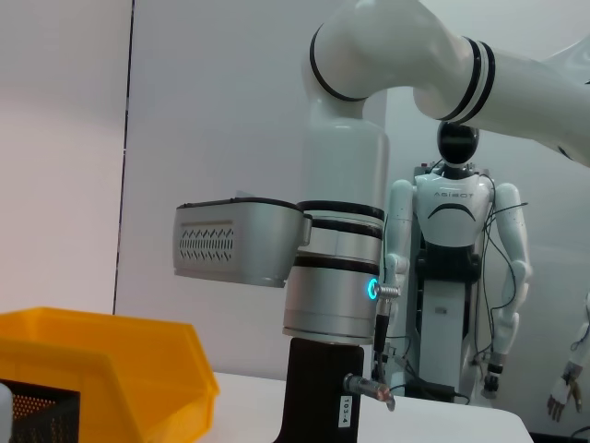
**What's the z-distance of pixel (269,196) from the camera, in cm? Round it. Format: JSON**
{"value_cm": 83}

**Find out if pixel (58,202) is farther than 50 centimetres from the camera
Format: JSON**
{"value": true}

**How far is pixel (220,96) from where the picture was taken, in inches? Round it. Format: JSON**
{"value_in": 33}

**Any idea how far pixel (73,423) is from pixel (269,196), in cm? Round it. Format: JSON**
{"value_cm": 51}

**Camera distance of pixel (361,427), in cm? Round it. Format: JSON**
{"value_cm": 64}

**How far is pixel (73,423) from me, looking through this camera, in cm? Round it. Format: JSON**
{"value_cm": 36}

